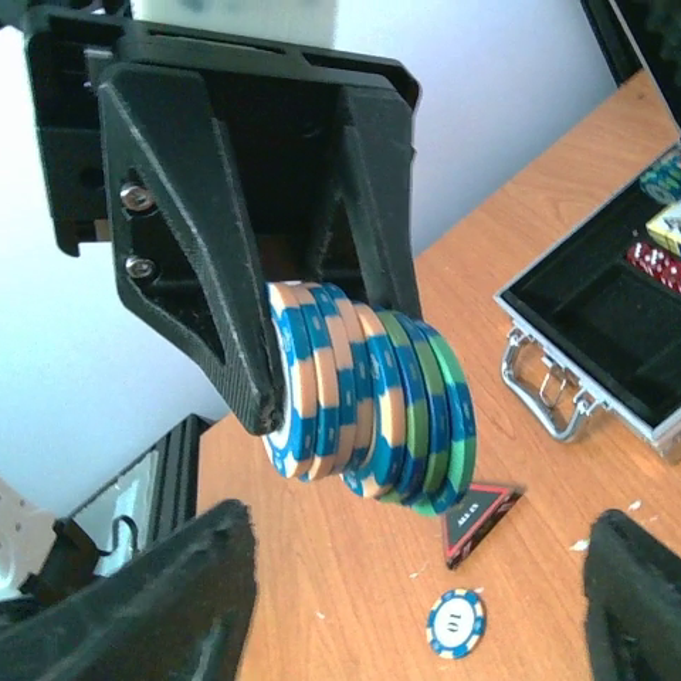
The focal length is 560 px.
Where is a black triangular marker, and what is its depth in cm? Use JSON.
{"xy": [474, 517], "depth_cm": 36.7}
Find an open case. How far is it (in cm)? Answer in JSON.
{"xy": [595, 334], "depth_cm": 41.3}
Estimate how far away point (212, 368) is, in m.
0.12
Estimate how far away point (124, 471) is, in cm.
76.4
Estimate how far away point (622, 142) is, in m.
0.57
